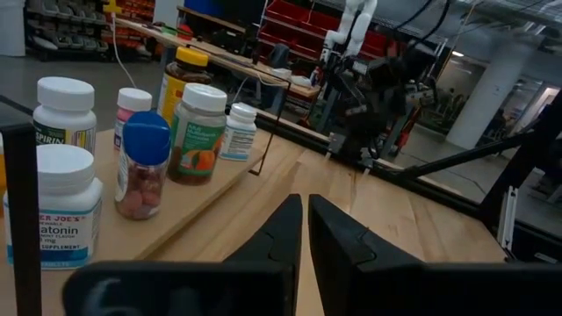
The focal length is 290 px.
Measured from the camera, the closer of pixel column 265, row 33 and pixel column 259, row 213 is pixel column 259, row 213.
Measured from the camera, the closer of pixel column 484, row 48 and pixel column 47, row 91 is pixel column 47, row 91.
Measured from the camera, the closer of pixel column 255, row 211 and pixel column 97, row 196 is pixel column 97, row 196.
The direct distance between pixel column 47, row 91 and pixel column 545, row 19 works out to 5.038 m.
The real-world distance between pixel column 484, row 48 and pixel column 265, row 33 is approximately 2.918 m.
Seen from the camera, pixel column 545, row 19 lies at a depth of 3.497 m.
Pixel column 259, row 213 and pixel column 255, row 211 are 0.007 m apart.
